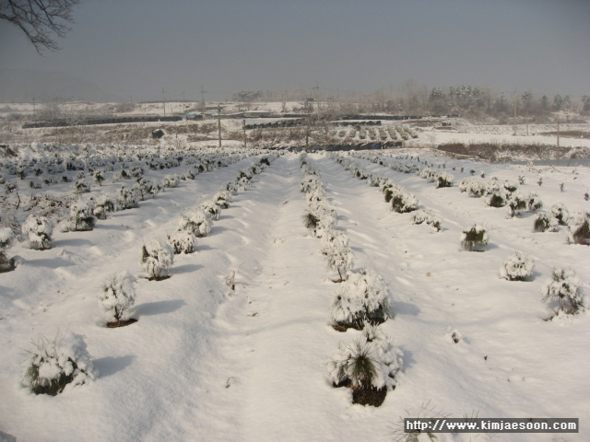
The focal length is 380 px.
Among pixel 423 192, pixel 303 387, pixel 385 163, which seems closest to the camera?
pixel 303 387

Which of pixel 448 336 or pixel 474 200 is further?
pixel 474 200

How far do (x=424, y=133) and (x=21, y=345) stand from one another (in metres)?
71.6

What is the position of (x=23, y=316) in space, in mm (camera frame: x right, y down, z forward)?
(-3924, 1379, 5512)

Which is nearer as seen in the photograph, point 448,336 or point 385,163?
point 448,336

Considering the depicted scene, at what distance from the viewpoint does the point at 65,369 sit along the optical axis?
12.7 feet

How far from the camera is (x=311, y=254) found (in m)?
8.57

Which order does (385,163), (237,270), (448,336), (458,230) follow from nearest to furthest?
1. (448,336)
2. (237,270)
3. (458,230)
4. (385,163)

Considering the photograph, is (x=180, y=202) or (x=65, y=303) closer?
(x=65, y=303)

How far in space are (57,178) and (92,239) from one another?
8848mm

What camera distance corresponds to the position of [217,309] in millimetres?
6117

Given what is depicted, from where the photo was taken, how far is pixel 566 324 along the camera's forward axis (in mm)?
5066

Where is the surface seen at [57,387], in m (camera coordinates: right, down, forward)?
(-2.42, 1.70, 3.89)

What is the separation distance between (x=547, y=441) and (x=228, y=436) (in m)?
2.83

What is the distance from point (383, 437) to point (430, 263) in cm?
529

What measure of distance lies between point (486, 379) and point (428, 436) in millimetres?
1432

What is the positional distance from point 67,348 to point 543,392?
491 centimetres

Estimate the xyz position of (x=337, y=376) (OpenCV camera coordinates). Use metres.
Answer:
(0.45, 1.64, 4.03)

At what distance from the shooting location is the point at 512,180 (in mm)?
17406

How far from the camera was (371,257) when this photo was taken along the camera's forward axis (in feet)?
27.5

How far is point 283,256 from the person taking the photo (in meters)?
8.77

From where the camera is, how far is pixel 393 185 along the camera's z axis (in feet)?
47.2

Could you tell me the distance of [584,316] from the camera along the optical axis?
5156 mm
